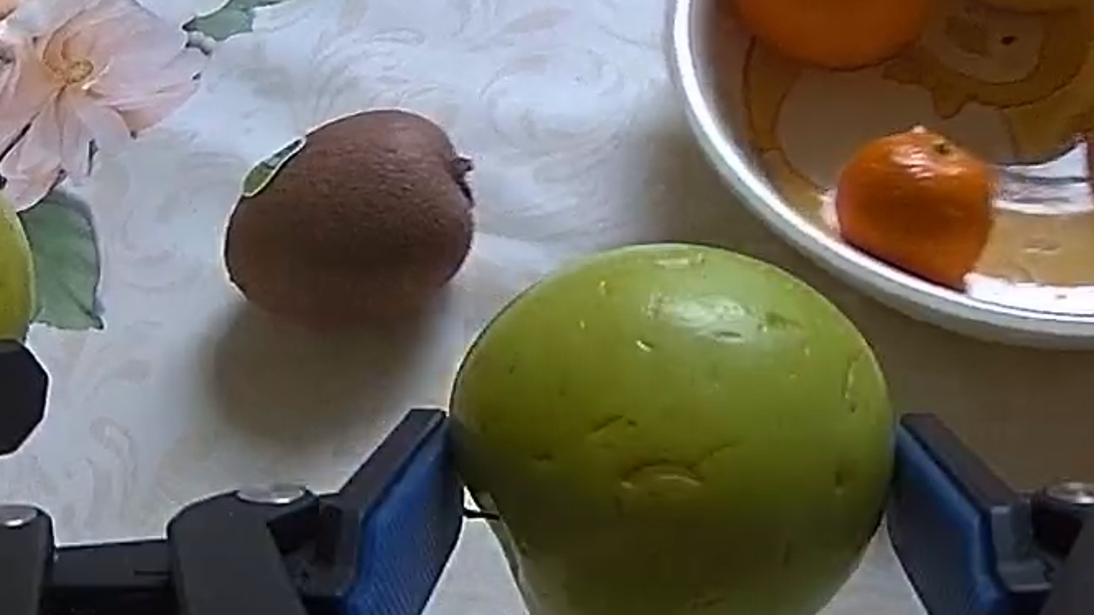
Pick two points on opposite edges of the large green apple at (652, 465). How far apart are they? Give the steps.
Physical span ≈ 4.2 cm
Edges: (501, 540), (874, 356)
Apparent span = √((874 - 501)² + (540 - 356)²) = 416 px
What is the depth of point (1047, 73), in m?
0.33
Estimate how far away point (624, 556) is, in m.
0.11
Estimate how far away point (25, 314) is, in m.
0.17
